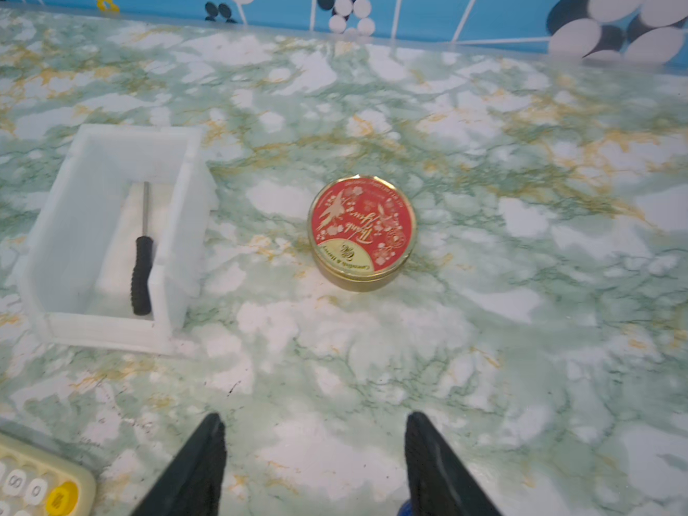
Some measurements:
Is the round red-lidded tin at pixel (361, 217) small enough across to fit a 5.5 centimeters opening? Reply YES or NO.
NO
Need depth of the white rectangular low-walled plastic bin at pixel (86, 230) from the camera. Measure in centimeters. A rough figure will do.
Roughly 34 centimeters from the viewpoint.
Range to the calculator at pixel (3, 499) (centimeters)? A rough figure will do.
It's 26 centimeters away.
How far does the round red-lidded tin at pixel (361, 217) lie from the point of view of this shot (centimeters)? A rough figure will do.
32 centimeters, roughly.
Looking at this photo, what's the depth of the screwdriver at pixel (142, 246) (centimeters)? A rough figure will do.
Its depth is about 35 centimeters.
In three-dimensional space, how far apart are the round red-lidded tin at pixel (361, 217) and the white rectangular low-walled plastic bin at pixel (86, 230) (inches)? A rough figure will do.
That's roughly 10 inches.
